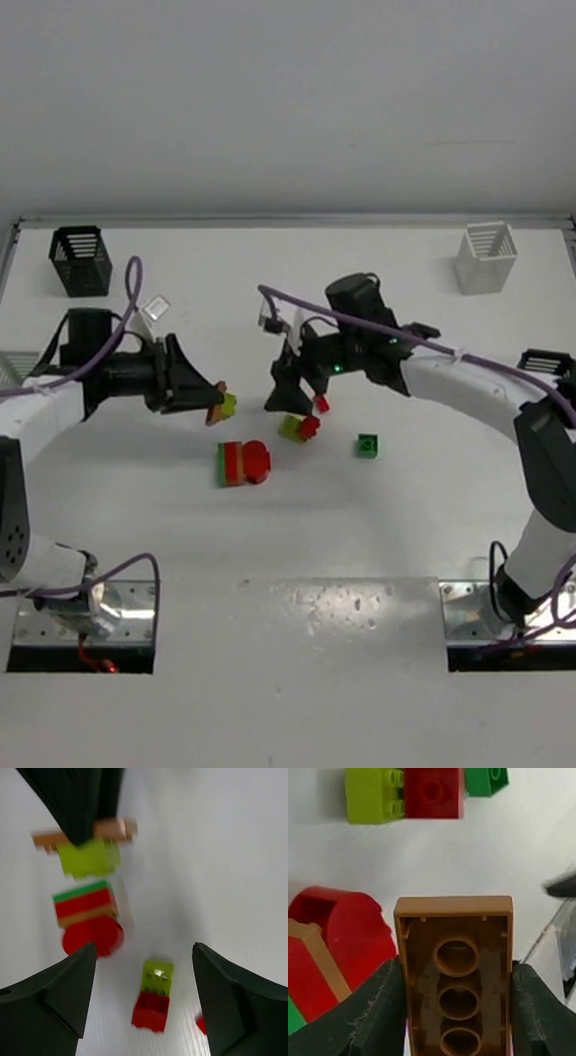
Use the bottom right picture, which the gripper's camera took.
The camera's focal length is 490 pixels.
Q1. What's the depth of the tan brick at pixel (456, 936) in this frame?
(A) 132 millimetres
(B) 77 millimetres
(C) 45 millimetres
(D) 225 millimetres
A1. A

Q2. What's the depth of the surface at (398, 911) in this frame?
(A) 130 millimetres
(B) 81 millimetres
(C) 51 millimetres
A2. A

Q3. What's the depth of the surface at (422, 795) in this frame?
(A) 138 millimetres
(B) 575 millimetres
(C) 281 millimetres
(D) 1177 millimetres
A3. C

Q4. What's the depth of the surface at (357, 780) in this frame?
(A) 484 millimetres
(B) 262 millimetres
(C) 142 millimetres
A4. B

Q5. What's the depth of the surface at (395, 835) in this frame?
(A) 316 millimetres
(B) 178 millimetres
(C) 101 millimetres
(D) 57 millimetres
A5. A

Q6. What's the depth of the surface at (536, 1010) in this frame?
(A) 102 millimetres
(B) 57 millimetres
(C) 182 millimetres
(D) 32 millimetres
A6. A

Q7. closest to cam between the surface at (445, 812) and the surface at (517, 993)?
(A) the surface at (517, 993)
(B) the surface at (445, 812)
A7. A

